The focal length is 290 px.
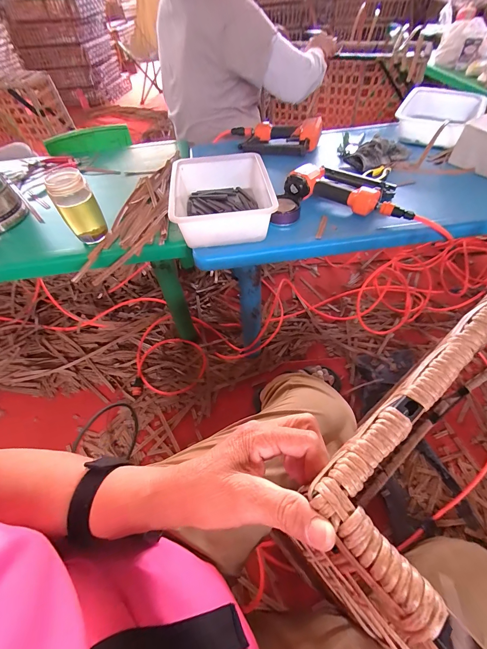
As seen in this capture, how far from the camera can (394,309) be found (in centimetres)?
110.9

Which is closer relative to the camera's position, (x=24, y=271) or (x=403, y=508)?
(x=24, y=271)

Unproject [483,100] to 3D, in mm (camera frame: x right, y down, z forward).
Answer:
(708, -659, 847)

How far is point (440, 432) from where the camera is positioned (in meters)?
0.834

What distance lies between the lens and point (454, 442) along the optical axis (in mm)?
819

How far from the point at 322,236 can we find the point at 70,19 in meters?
2.177

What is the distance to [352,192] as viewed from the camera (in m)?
0.628

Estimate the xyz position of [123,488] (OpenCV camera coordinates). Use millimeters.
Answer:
(-97, 133, 232)

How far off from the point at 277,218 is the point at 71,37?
222.1 centimetres

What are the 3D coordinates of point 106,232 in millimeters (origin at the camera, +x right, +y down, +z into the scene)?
(-321, -215, 674)

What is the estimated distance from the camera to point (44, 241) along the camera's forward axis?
2.265 ft

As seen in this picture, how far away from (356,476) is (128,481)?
178 millimetres

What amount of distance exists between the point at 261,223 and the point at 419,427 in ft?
2.394

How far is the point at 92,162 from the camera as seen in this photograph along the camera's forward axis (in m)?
0.855

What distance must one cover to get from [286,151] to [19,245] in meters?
0.770

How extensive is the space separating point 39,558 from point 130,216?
688 millimetres

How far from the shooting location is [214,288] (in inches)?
48.50

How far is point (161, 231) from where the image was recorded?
65.6cm

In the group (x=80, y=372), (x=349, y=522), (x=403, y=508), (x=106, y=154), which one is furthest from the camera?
(x=80, y=372)

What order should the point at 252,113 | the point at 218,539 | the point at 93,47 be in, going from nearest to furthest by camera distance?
the point at 218,539 → the point at 252,113 → the point at 93,47

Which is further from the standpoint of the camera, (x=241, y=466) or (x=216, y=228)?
(x=216, y=228)

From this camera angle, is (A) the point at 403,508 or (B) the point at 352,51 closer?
(A) the point at 403,508

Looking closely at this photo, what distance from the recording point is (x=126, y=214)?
2.349 ft
